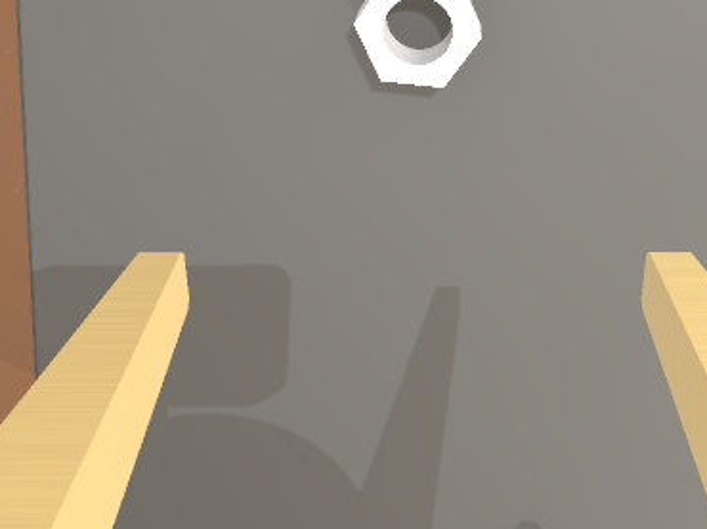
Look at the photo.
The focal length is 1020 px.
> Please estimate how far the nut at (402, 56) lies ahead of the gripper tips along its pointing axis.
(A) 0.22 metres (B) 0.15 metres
B
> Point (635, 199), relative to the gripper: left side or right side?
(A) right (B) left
A
